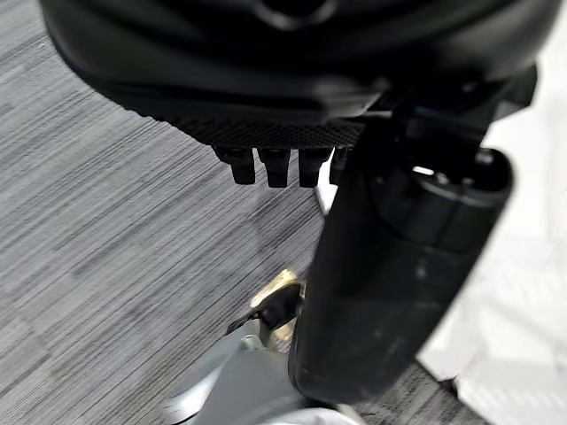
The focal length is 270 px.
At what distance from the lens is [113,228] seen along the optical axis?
0.623m

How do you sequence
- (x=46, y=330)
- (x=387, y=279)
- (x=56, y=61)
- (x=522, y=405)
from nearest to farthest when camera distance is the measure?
(x=387, y=279) → (x=522, y=405) → (x=46, y=330) → (x=56, y=61)

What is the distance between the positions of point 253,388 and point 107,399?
60.8cm

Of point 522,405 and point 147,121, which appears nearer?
point 522,405

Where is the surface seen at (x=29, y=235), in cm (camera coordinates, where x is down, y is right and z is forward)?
(2.8, -59.5, 60.6)

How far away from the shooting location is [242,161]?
0.127 meters

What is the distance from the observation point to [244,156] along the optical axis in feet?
0.405

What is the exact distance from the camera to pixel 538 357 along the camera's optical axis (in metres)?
0.259

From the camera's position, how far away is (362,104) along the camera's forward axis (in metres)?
0.054

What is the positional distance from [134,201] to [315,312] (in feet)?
2.261

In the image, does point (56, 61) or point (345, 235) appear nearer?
point (345, 235)

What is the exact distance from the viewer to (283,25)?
1.64 inches

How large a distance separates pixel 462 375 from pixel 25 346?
79.5 cm

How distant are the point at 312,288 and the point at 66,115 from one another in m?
0.876

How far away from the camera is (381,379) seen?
0.238 feet

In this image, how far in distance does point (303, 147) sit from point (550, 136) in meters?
0.385

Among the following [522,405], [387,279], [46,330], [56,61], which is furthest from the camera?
[56,61]

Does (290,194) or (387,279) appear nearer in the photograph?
(387,279)

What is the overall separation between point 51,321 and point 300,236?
22.25 inches

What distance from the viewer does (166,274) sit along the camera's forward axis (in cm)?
61.2

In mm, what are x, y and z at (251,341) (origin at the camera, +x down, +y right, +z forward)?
(143, -53, 328)

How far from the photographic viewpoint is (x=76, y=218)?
622 mm

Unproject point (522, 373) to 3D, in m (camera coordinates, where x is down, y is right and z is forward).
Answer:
(0.143, 0.216, 0.255)
